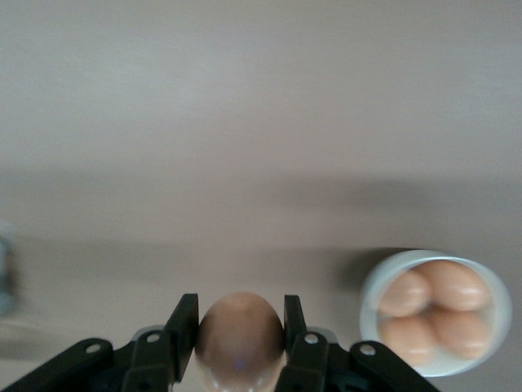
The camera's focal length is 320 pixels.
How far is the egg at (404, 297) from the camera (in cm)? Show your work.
Real size ≈ 4.8 cm
Endpoints: (388, 314), (424, 278)
Apparent size = √((424 − 388)² + (314 − 278)²) = 51 px
Depth = focal length × real size ÷ apparent size = 320 × 4.8 ÷ 51 = 30.1 cm
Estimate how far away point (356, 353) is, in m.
0.11
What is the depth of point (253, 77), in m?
0.29
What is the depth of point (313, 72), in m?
0.29
